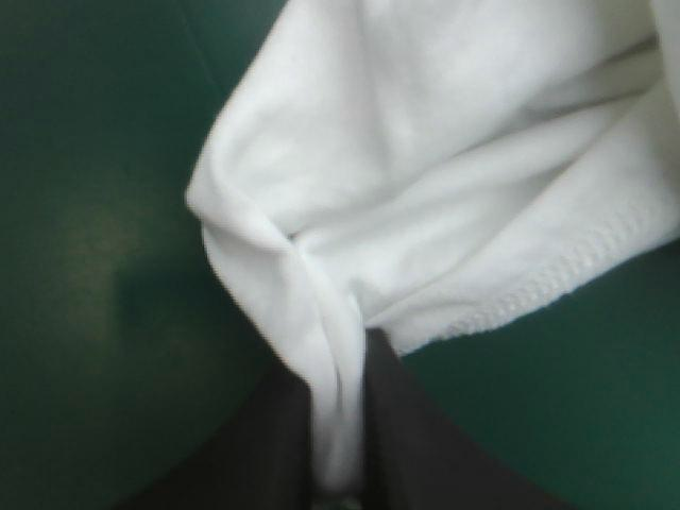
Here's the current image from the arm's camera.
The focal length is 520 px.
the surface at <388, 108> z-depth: 0.099 m
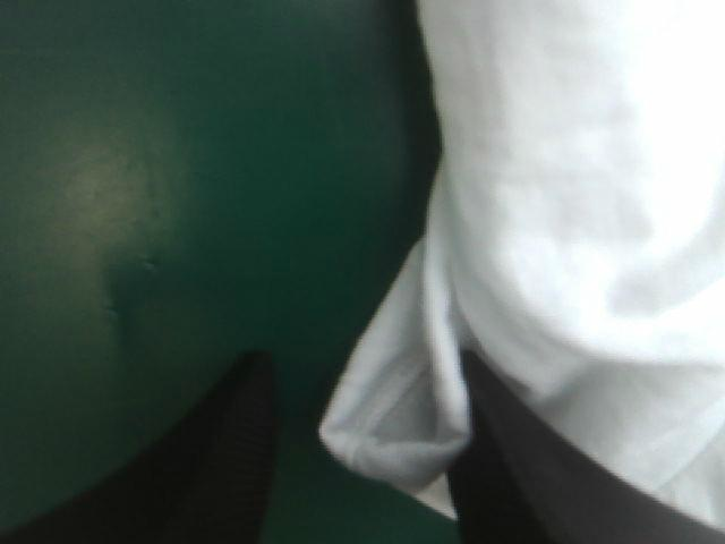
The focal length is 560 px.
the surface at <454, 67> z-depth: 0.097 m
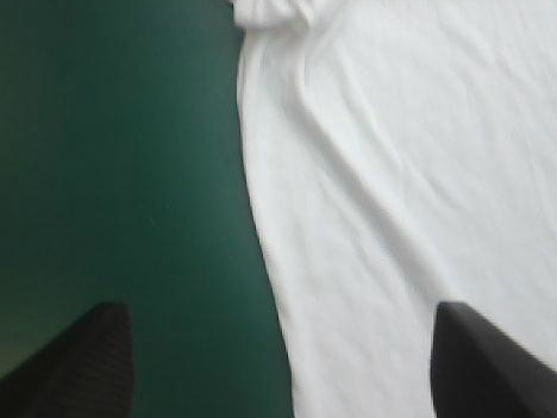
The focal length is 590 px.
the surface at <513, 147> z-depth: 0.365 m
